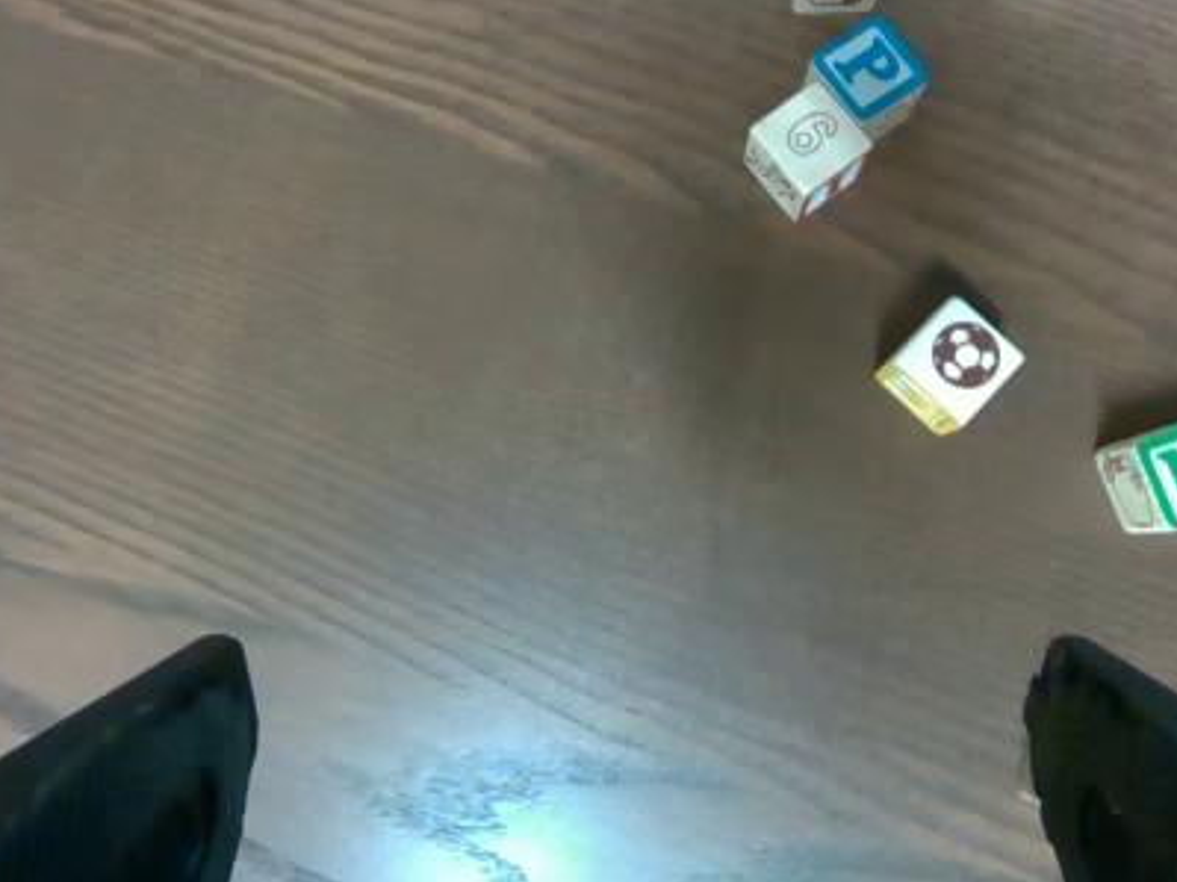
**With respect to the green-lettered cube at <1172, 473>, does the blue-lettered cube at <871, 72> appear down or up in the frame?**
up

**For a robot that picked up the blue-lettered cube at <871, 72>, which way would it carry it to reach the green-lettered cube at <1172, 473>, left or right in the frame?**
right

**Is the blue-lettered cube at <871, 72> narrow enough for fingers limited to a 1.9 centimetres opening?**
no

